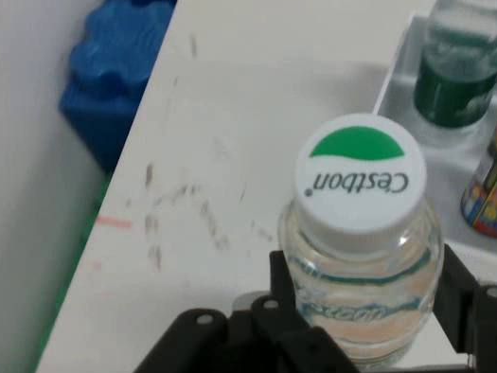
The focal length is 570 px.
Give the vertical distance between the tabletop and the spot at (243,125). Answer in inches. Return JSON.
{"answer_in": 0.0}
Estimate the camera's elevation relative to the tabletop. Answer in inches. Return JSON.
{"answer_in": 17.0}
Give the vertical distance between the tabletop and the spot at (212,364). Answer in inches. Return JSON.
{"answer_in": 11.7}
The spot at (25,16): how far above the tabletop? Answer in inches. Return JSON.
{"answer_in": 0.7}
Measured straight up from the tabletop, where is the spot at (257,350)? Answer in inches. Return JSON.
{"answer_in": 11.5}
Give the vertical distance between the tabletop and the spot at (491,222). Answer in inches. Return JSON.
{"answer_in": 1.3}
